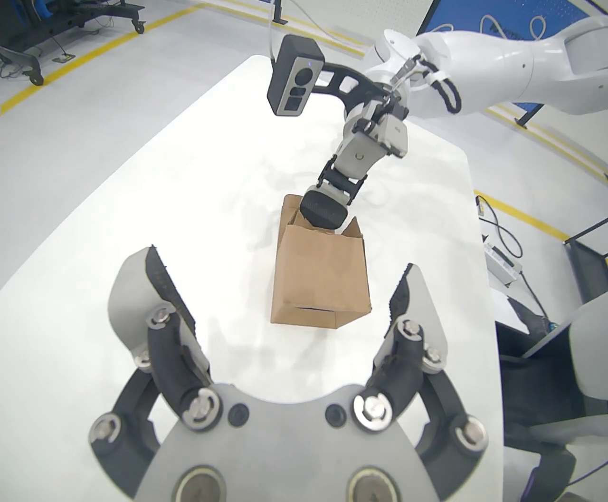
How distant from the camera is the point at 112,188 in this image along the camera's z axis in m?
0.28

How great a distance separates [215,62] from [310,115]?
1.76m

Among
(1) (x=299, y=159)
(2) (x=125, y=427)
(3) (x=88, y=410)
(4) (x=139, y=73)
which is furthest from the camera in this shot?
(4) (x=139, y=73)

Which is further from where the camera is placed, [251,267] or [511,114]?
[511,114]

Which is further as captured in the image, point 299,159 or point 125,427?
point 299,159

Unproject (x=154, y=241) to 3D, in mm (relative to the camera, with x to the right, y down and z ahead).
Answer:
(-161, -16, 265)

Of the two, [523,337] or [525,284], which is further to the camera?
[525,284]

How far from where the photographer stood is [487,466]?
0.22m

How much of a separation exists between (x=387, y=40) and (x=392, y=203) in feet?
0.75

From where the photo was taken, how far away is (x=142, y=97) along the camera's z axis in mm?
1311

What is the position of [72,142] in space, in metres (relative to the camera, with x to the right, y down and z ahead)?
(-1.090, -0.563, 1.056)

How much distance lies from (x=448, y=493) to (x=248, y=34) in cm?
290.9

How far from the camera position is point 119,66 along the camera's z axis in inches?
56.02

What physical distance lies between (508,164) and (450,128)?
22.52 inches

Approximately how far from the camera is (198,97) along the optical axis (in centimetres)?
140.3

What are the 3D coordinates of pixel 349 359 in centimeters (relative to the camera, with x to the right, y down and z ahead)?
(6.6, 11.7, 25.2)

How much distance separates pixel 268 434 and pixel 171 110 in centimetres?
168.6

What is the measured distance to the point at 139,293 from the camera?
7.6 cm

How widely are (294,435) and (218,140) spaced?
1.350 feet

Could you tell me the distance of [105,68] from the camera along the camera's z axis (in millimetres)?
1386

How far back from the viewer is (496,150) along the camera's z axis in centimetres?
185.7

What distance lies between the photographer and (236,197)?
1.062ft

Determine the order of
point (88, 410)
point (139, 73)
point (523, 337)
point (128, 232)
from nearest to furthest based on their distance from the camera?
1. point (88, 410)
2. point (128, 232)
3. point (523, 337)
4. point (139, 73)
